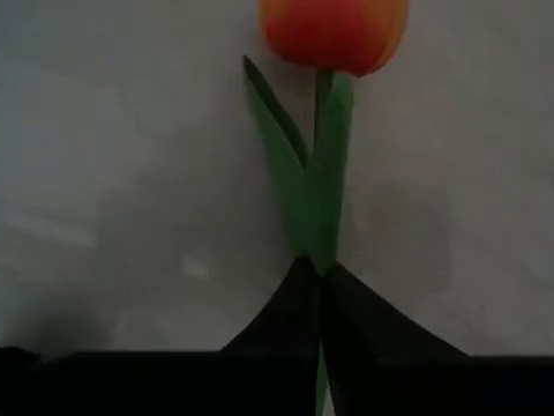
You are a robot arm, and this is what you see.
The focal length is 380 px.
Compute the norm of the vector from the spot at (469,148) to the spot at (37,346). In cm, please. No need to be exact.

Looks like 15 centimeters.

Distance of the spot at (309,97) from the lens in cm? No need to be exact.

That's 11 centimeters.

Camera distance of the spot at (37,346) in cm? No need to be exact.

It's about 12 centimeters away.

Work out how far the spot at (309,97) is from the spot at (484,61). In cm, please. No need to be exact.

The distance is about 5 centimeters.

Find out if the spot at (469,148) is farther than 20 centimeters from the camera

no

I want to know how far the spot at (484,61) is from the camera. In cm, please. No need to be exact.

I'd estimate 11 centimeters.

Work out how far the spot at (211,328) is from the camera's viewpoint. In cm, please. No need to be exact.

Roughly 12 centimeters from the viewpoint.

